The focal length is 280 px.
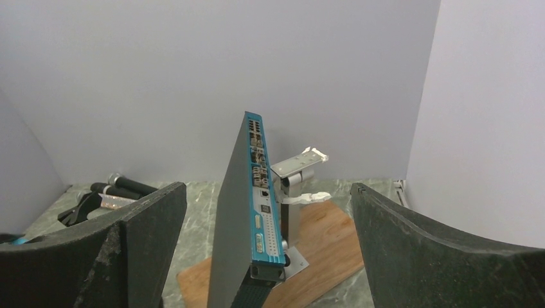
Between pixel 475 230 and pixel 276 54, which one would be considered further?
pixel 276 54

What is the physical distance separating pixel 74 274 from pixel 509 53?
21.19 inches

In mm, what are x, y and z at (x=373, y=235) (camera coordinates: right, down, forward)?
(39, 34, 114)

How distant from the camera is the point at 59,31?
715mm

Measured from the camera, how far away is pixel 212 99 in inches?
30.58

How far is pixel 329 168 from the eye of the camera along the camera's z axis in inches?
33.98

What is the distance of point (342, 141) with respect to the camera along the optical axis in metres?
0.806

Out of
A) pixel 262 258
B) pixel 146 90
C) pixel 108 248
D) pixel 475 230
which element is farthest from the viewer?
pixel 146 90

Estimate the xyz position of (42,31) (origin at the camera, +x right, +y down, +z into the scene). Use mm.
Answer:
(-614, -316, 719)

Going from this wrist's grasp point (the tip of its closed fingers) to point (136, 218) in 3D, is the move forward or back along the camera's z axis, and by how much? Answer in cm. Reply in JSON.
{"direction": "back", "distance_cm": 5.1}

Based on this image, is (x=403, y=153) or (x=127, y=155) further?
(x=127, y=155)

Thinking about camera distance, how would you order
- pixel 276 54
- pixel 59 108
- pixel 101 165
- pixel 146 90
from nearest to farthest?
1. pixel 276 54
2. pixel 146 90
3. pixel 59 108
4. pixel 101 165

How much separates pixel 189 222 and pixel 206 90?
1.228 ft

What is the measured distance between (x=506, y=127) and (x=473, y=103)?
0.306 feet

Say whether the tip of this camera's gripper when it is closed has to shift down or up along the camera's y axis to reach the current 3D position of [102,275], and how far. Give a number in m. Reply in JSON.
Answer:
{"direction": "down", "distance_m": 0.017}

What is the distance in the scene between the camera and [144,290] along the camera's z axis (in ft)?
0.342

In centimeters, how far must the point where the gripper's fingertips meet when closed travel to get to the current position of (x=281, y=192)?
39.0

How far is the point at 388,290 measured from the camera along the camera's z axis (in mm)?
98

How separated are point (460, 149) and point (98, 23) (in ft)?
2.895

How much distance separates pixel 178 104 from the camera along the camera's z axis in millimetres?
798

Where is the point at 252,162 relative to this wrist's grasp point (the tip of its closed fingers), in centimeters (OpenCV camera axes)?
(-3.9, -0.2, 35.9)

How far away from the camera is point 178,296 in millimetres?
611

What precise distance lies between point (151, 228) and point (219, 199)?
697mm

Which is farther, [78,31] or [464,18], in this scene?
[78,31]

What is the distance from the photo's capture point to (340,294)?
578 mm

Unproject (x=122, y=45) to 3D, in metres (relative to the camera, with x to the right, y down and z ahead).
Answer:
(-0.403, -0.280, 0.718)

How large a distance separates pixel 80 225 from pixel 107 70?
82.5 cm
